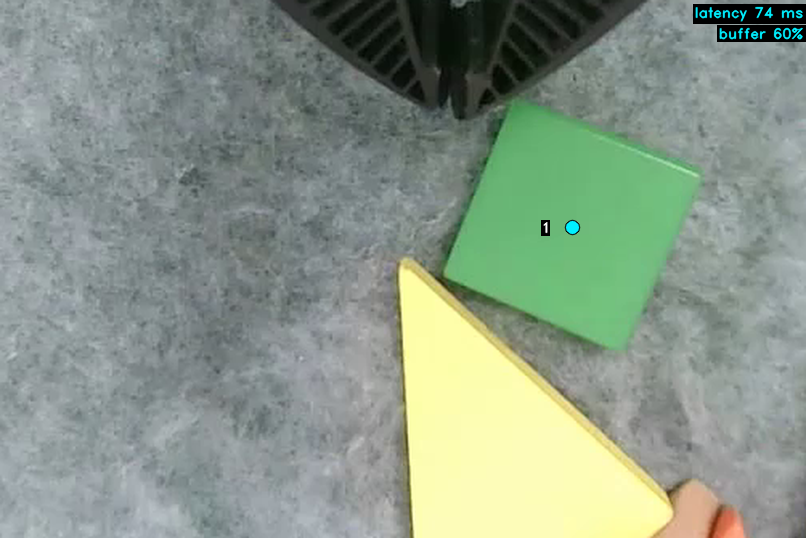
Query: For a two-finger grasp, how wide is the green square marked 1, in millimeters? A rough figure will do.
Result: Approximately 34 millimeters.
